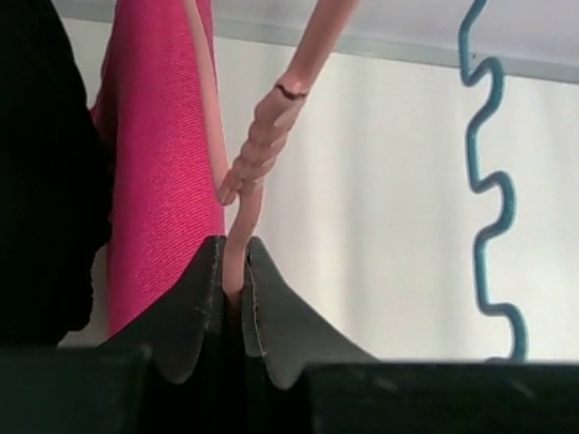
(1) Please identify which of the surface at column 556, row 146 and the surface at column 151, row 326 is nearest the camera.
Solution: the surface at column 151, row 326
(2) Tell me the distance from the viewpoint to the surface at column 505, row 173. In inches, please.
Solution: 25.0 inches
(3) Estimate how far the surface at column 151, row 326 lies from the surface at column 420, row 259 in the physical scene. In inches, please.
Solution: 20.4 inches
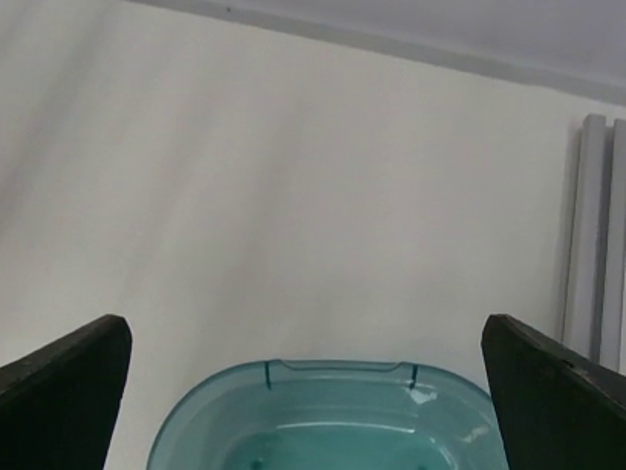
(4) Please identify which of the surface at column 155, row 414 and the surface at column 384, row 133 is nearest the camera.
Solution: the surface at column 155, row 414
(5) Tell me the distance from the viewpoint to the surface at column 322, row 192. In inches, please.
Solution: 22.1 inches
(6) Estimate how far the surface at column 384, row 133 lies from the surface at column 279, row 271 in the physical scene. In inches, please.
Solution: 6.8 inches
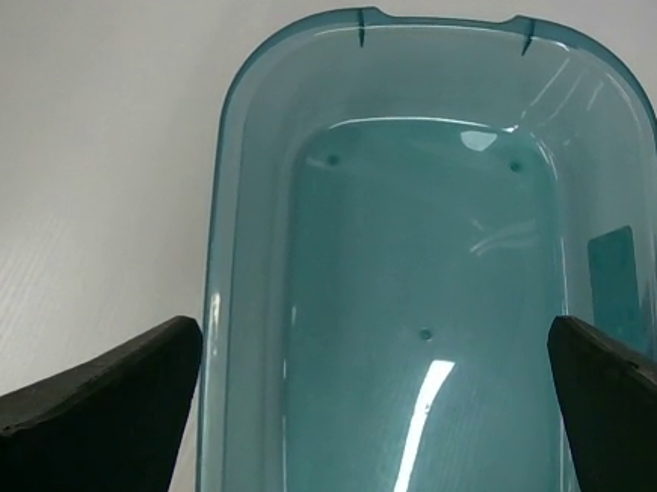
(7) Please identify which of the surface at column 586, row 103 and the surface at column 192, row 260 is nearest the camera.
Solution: the surface at column 586, row 103
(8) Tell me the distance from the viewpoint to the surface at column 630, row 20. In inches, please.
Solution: 16.8 inches
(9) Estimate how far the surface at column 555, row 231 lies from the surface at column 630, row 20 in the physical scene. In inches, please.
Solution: 7.1 inches
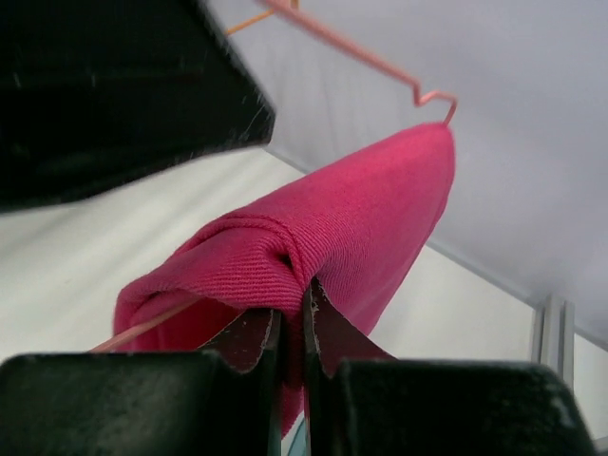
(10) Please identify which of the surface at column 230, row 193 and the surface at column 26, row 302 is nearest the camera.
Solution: the surface at column 26, row 302
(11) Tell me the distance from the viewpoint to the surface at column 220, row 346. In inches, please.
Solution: 3.1 inches
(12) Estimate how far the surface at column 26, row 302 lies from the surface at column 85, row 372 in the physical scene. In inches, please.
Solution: 21.7 inches
